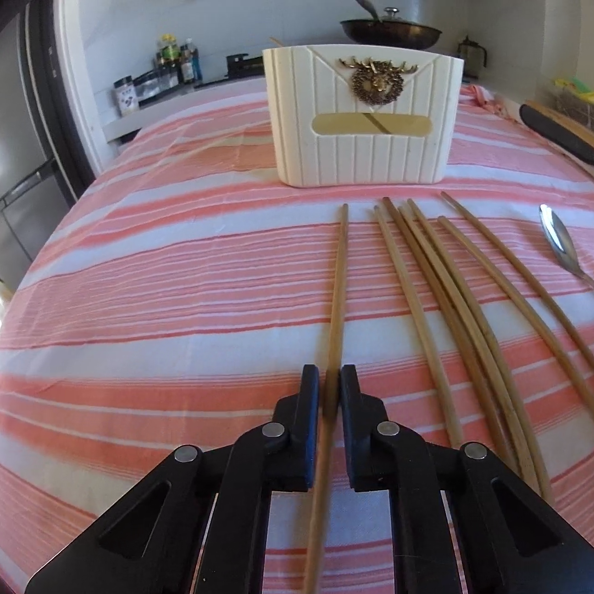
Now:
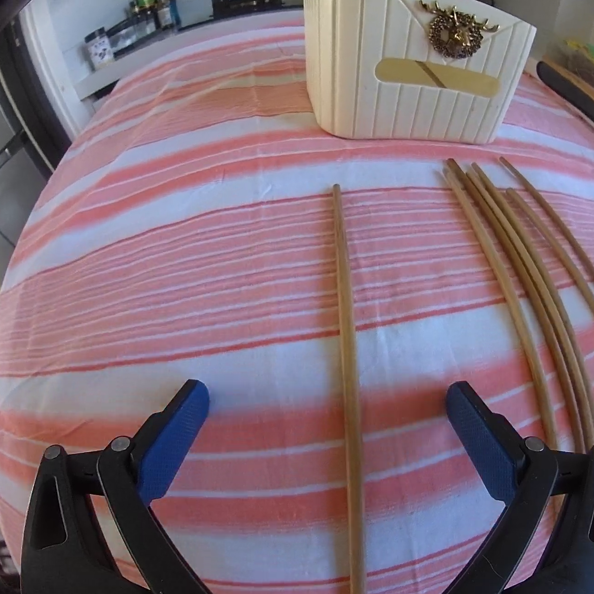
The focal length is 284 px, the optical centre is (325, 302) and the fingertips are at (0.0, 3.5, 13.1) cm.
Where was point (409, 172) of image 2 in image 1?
[340, 211]
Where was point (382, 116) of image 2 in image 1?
[325, 165]
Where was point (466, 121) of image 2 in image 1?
[406, 163]
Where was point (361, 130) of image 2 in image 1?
[309, 179]
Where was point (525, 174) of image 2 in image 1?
[468, 204]
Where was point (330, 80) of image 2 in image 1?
[280, 138]
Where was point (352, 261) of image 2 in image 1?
[269, 278]
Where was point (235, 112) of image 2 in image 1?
[218, 167]
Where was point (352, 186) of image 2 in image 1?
[287, 223]
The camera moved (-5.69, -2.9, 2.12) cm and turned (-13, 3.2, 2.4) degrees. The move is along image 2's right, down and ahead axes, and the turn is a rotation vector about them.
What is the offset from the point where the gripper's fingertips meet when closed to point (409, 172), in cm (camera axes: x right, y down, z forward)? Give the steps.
Match in image 1: (340, 211)
Lens distortion: too large to triangulate
Depth ≈ 16.4 cm
Right of the camera ≈ 5.4 cm
Down from the camera ≈ -8.4 cm
From the fingertips = (right, down, depth) - fingertips = (5.4, -8.4, 16.4) - (0.0, 3.5, 13.1) = (5.4, -11.9, 3.3) cm
Between the fingers? no
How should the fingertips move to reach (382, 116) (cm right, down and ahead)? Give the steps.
Match in image 1: (325, 165)
Lens distortion: too large to triangulate
Depth ≈ 16.3 cm
Right of the camera ≈ 3.9 cm
Down from the camera ≈ -12.9 cm
From the fingertips = (right, down, depth) - fingertips = (3.9, -12.9, 16.3) - (0.0, 3.5, 13.1) = (3.9, -16.4, 3.2) cm
Between the fingers? no
